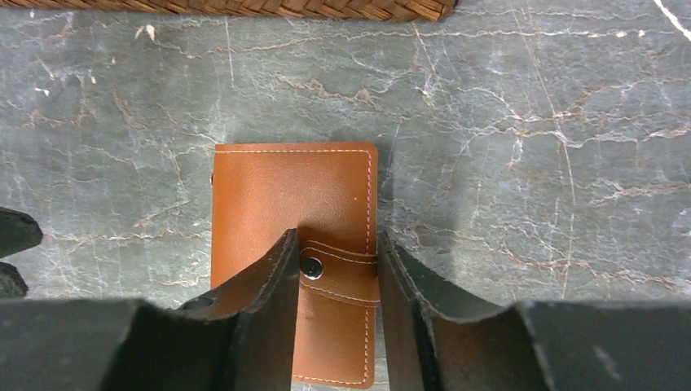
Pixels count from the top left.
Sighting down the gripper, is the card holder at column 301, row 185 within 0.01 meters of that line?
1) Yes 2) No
2
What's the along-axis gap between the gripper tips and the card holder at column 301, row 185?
15 millimeters
